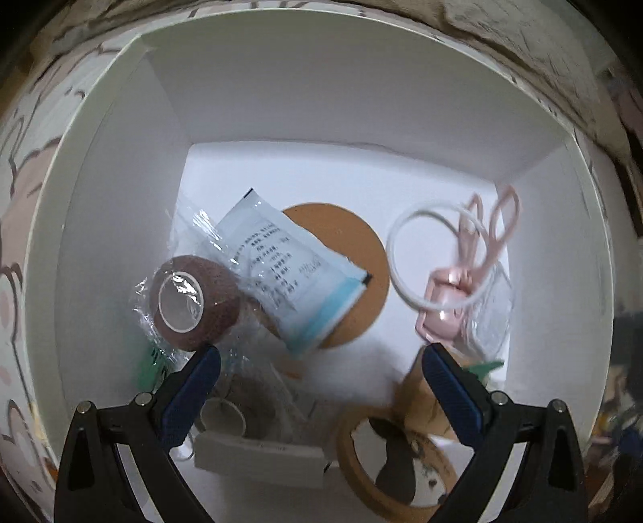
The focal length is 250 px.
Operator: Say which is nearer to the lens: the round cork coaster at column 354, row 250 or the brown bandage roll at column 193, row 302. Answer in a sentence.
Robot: Between the brown bandage roll at column 193, row 302 and the round cork coaster at column 354, row 250, the nearer to the camera turns out to be the brown bandage roll.
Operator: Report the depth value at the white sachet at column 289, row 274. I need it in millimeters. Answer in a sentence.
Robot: The z-distance from the camera to the white sachet at column 289, row 274 is 134 mm.
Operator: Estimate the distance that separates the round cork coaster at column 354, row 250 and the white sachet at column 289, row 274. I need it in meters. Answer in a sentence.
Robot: A straight line from the round cork coaster at column 354, row 250 to the white sachet at column 289, row 274 would be 0.053 m long.
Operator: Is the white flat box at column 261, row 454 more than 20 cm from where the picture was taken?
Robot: No.
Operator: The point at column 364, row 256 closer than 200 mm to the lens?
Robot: Yes.
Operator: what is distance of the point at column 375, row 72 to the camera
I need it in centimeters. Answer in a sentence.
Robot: Relative to the camera, the point at column 375, row 72 sits at a depth of 10.2 cm.
